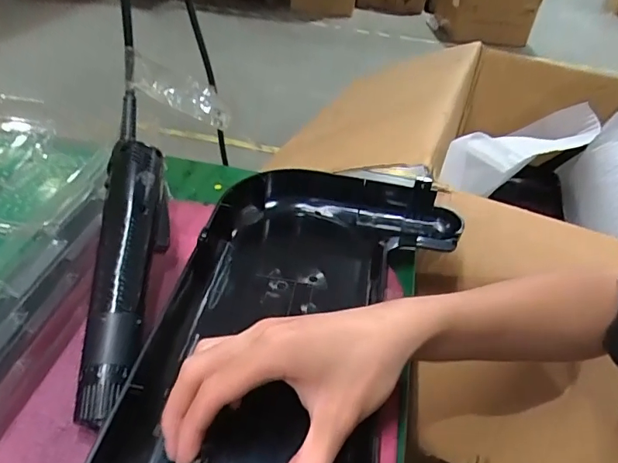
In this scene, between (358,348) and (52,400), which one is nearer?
(358,348)

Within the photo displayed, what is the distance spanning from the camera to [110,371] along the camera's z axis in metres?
0.289

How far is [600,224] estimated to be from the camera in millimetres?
647

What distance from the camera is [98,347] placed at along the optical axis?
295 mm

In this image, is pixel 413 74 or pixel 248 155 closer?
pixel 413 74

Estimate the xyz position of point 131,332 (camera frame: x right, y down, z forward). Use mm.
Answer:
(-109, 62, 304)

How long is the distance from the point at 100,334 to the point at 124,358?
0.83 inches

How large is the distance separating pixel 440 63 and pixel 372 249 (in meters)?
0.459

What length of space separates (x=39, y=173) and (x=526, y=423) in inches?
19.18

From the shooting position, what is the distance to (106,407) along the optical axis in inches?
11.04

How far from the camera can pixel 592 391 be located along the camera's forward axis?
44.7 cm

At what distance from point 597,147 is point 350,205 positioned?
531mm

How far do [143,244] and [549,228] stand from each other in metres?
0.367

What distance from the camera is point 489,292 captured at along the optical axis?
341 mm

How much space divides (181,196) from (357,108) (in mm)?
394

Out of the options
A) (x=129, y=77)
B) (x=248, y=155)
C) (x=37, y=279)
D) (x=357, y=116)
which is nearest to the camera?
(x=37, y=279)

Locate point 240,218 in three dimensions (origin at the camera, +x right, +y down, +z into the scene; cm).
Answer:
(-5.9, -1.1, 42.8)

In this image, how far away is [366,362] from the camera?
27.1 centimetres

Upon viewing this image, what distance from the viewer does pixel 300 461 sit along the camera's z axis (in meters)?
0.258

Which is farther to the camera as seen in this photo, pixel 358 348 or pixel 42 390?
pixel 42 390

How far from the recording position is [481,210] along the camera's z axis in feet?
1.558

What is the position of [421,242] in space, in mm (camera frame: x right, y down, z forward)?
(98, 10, 426)

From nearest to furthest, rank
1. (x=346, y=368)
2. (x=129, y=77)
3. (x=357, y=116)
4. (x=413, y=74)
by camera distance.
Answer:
(x=346, y=368), (x=129, y=77), (x=413, y=74), (x=357, y=116)
